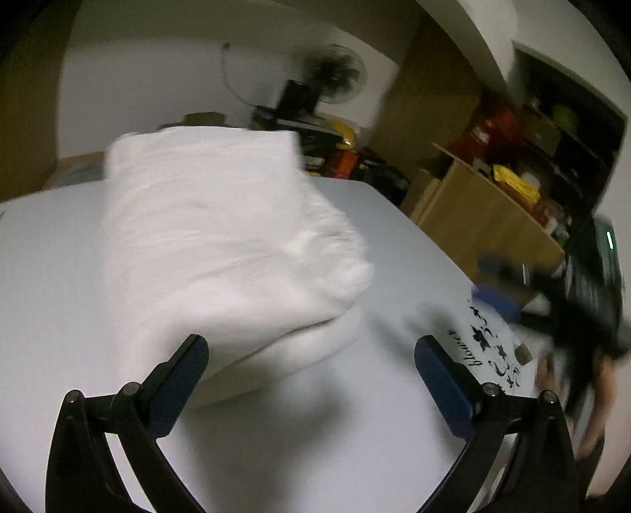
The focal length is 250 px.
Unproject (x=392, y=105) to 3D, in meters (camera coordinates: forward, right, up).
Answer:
(1.980, 0.748, 1.475)

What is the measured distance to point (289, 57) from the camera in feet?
4.499

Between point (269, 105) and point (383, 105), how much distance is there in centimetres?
117.3

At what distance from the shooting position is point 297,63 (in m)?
1.440

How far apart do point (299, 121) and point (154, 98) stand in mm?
1027

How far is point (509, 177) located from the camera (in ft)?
3.468

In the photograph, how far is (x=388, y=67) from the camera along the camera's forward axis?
1.768 meters

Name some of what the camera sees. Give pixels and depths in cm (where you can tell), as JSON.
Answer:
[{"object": "open cardboard box", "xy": [489, 212], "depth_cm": 119.6}, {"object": "folded white garment", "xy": [221, 252]}, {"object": "fan", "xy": [333, 76], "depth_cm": 134.4}, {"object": "pale table", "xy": [349, 416], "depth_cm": 20.1}]

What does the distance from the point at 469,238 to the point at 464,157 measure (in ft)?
1.840

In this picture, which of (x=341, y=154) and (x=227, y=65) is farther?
(x=341, y=154)

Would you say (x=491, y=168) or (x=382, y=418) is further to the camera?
(x=491, y=168)

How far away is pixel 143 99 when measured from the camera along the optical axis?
3.455ft

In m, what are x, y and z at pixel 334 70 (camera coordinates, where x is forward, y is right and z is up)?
(1.312, 0.128, 1.268)

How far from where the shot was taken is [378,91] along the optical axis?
195.3cm

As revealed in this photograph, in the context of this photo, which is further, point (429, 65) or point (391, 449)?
point (429, 65)

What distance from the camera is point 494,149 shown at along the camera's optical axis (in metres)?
1.190

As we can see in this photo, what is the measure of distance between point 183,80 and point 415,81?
1949 mm

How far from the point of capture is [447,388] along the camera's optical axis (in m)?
0.071
